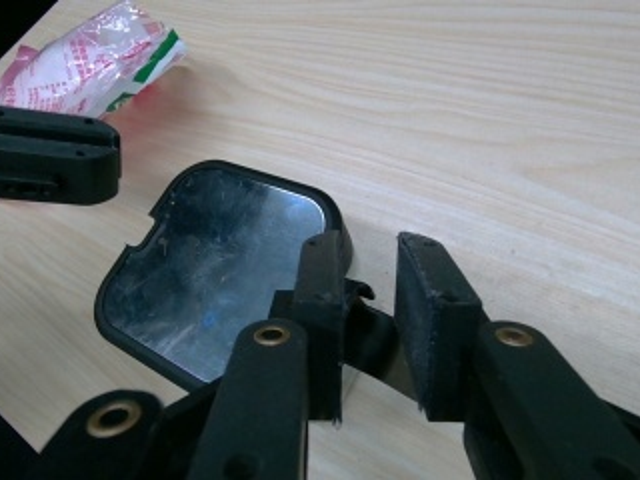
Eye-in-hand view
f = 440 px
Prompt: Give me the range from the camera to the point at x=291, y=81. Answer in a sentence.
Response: The estimated depth of the point at x=291, y=81 from the camera is 30.2 cm.

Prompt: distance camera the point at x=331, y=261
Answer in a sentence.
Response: The point at x=331, y=261 appears at a camera distance of 8.8 cm.

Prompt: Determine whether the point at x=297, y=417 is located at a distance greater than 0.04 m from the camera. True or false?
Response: true

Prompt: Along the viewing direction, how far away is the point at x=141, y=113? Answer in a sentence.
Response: The point at x=141, y=113 is at a depth of 33.3 cm.

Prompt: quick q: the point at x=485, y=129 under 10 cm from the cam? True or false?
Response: false

